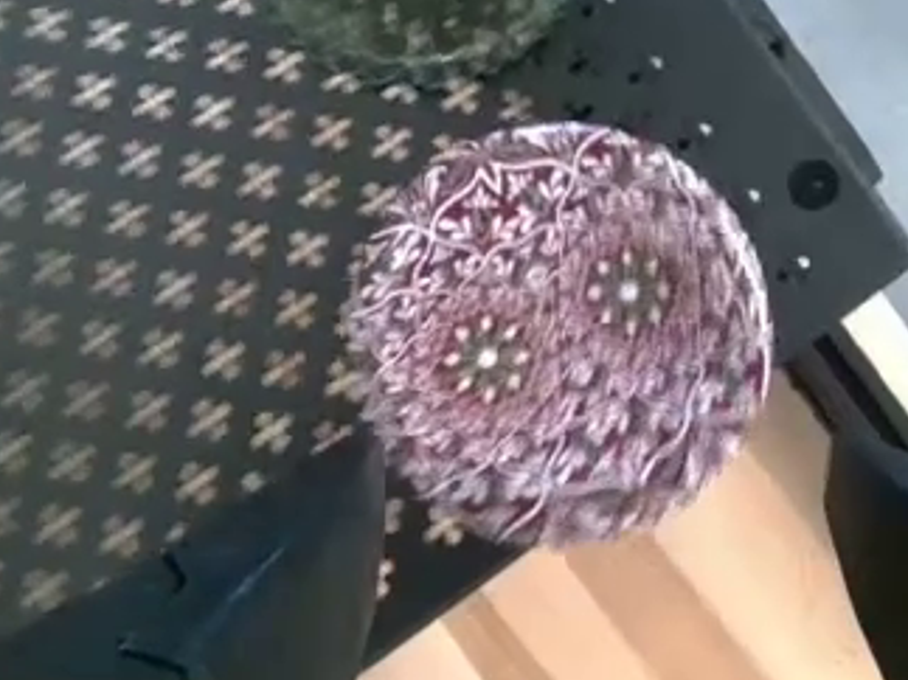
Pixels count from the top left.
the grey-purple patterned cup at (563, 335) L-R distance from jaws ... left: 0.7 cm
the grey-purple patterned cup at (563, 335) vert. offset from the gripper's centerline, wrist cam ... up: 0.7 cm
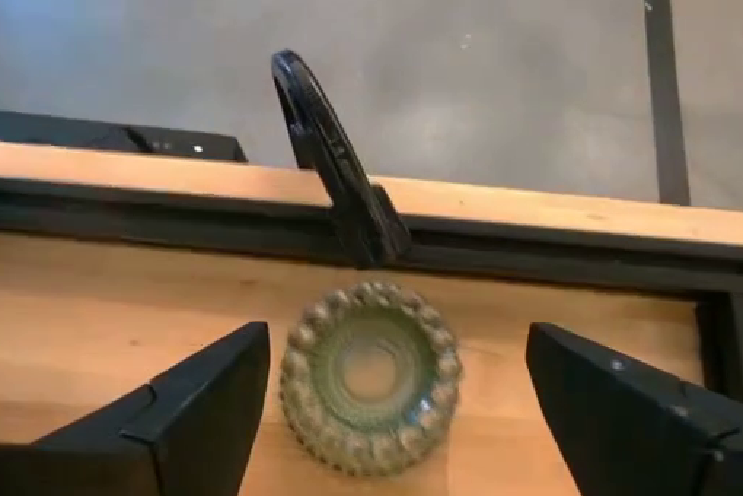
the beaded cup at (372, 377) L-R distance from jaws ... left: 0.7 cm
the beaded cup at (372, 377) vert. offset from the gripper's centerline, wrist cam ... down: 5.0 cm
